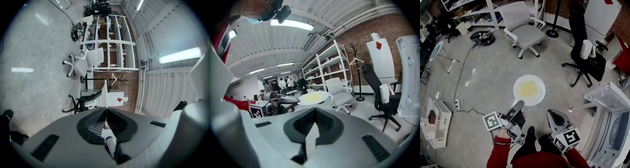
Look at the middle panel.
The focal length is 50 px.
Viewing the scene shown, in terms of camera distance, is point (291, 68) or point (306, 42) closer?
point (306, 42)

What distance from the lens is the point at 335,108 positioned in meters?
1.146

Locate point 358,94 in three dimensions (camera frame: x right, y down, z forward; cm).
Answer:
(153.2, 41.1, 138.3)

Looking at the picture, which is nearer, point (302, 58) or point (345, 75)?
point (345, 75)

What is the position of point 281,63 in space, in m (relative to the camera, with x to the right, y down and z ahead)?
(-2.595, -1.481, 3.371)

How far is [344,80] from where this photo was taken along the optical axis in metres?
1.490

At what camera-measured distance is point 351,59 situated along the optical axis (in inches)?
53.02

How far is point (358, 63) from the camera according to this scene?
107.0 centimetres

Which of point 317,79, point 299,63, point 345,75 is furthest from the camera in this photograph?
point 299,63

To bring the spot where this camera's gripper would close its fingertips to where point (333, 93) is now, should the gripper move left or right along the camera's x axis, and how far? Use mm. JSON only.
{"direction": "right", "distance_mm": 471}

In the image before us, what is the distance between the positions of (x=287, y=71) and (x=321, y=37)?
4381mm

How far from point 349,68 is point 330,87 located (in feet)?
3.225

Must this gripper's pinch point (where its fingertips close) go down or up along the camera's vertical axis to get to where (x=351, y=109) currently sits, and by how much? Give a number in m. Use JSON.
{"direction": "down", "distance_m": 0.562}

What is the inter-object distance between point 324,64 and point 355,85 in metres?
1.329

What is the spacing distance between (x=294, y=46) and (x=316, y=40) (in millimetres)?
1092

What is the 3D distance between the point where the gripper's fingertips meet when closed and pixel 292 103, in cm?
10.0

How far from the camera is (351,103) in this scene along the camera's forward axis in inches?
42.47

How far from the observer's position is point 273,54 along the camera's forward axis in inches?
82.34

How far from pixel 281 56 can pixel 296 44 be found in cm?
138.6

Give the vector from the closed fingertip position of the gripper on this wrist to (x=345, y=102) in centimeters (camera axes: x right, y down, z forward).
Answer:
(60.7, 32.5, 70.6)

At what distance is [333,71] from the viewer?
2.060 metres

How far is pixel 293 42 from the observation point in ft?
5.596

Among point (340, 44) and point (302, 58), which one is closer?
point (340, 44)

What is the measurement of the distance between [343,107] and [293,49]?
3.086m

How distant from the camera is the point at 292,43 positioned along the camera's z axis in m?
1.760

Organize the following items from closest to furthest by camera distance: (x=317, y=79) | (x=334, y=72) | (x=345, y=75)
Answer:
(x=345, y=75), (x=334, y=72), (x=317, y=79)

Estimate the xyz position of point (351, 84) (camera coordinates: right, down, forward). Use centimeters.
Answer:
(127.4, 7.6, 145.2)
